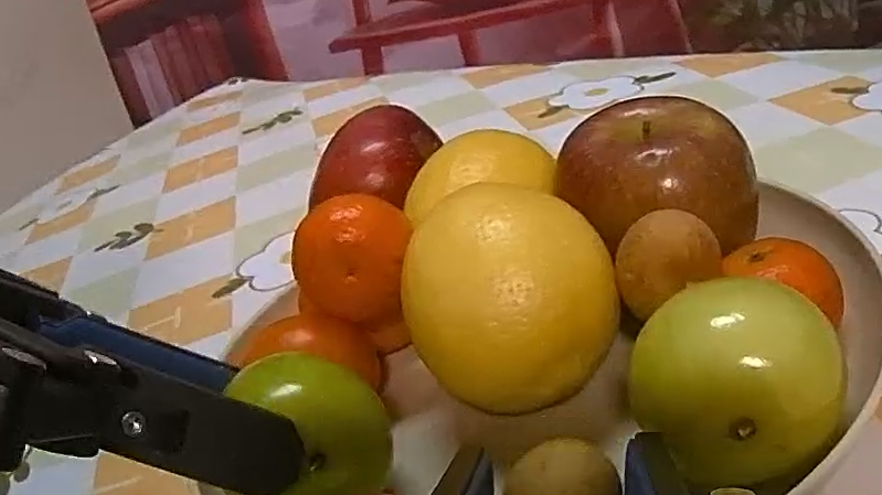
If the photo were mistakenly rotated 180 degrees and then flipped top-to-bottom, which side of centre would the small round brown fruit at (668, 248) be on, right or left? Left
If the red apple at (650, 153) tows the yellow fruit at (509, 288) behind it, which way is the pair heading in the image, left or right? Right
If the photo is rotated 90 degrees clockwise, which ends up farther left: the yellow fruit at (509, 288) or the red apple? The yellow fruit
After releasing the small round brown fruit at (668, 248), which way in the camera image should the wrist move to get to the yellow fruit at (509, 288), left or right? Left
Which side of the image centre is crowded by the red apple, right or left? Right
